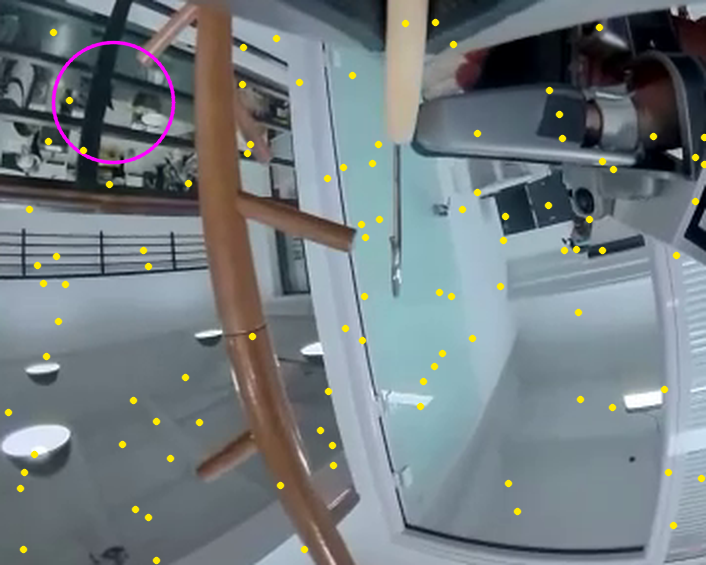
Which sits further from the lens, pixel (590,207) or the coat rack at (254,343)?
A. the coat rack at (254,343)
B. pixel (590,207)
A. the coat rack at (254,343)
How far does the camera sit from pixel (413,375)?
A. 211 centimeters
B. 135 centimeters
B. 135 centimeters
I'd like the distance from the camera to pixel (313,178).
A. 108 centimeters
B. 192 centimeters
A. 108 centimeters
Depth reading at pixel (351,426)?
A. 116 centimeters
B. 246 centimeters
A. 116 centimeters
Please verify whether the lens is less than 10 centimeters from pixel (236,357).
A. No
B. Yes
A. No
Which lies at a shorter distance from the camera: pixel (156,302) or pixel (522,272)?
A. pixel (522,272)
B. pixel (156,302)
A. pixel (522,272)
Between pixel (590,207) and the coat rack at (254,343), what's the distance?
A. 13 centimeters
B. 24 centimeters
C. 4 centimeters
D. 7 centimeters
B. 24 centimeters
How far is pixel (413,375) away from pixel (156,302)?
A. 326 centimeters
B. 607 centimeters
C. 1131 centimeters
B. 607 centimeters
